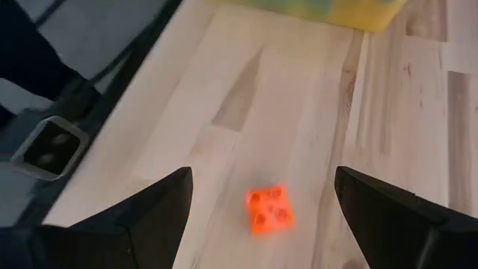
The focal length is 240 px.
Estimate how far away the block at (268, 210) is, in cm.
17.6
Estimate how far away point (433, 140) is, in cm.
21.8
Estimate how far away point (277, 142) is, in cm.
22.4
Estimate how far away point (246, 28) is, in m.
0.294
